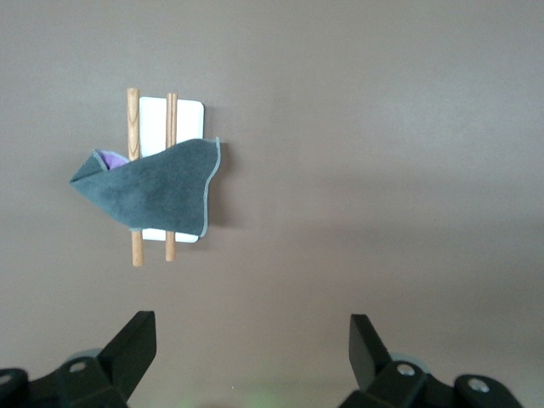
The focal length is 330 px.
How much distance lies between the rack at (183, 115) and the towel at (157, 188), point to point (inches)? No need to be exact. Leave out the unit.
6
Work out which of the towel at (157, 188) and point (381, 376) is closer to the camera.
point (381, 376)
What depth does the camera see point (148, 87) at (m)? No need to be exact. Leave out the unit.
0.53
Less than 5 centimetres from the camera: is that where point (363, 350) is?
no
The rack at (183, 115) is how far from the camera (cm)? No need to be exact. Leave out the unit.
54
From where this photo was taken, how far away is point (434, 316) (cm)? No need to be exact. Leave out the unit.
64
